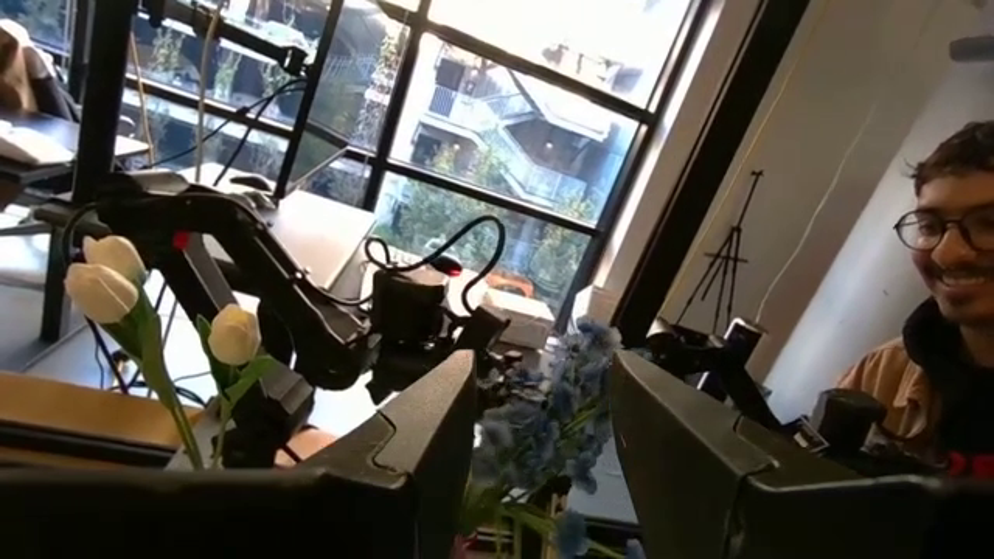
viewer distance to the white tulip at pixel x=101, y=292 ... 345 mm
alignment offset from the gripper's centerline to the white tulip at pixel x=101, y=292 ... Left 288 mm, down 68 mm
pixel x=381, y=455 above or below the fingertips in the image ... Below
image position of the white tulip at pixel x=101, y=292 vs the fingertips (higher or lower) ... Higher
